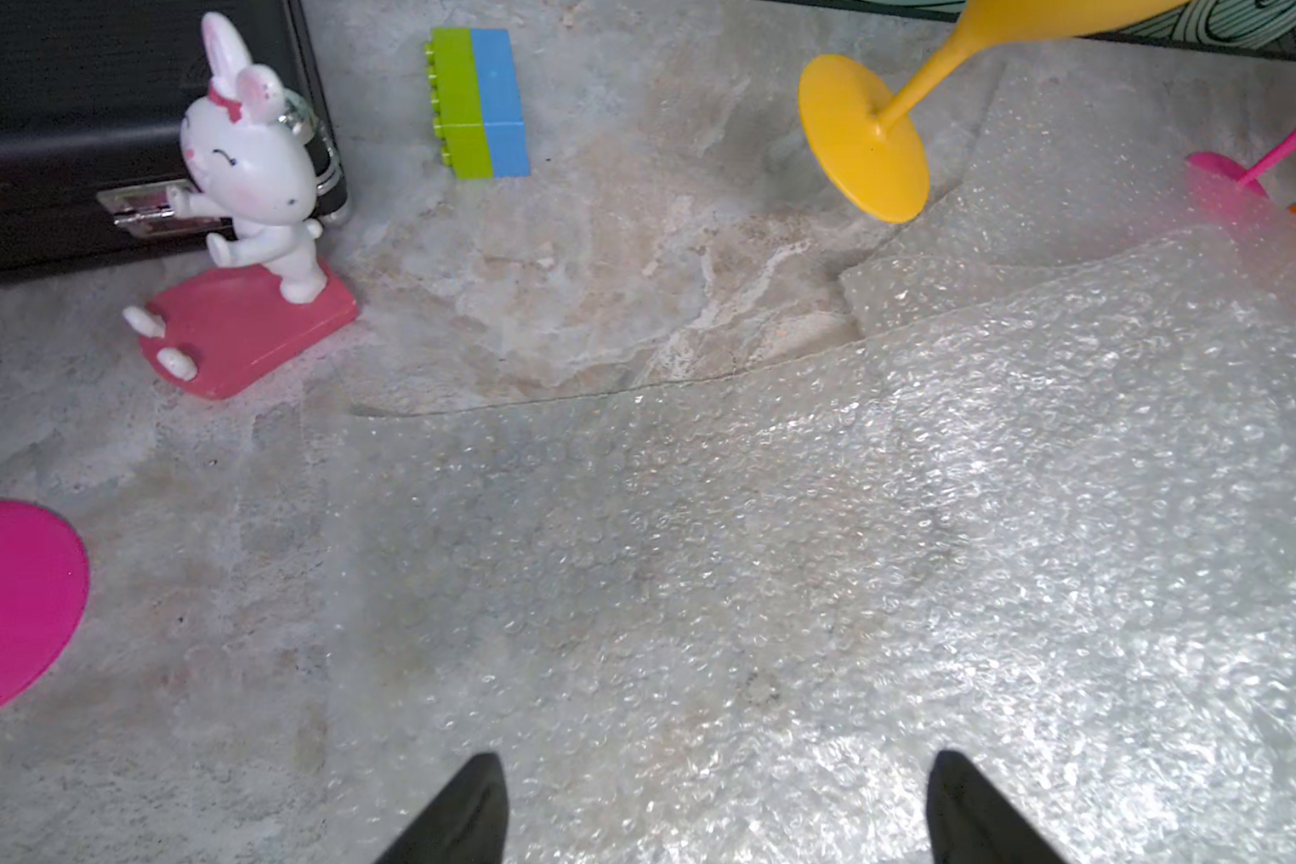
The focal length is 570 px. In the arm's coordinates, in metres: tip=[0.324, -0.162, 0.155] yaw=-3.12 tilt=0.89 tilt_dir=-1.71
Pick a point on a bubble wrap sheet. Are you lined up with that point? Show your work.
Bubble wrap sheet: at (1085, 534)
Going straight down, the gripper lands at: (645, 734)
Offset right in the image ≈ 0.218 m
Offset up in the image ≈ 0.082 m
Image right, in the arm's axes = (cos(yaw), sin(yaw)) = (cos(-3.12), sin(-3.12)) = (-1.000, -0.022)
Image up, in the arm's axes = (-sin(yaw), cos(yaw)) = (0.022, -1.000)
Move = offset right × image right + offset up × image up = 0.218 × (-1.000, -0.022) + 0.082 × (0.022, -1.000) = (-0.216, -0.087) m
Goal = tip + move = (0.324, -0.162) + (-0.216, -0.087) = (0.108, -0.249) m
Length of the move = √((-0.216)² + (-0.087)²) = 0.233 m
Lined up (within 0.02 m)? 0.233 ≥ 0.02, so no
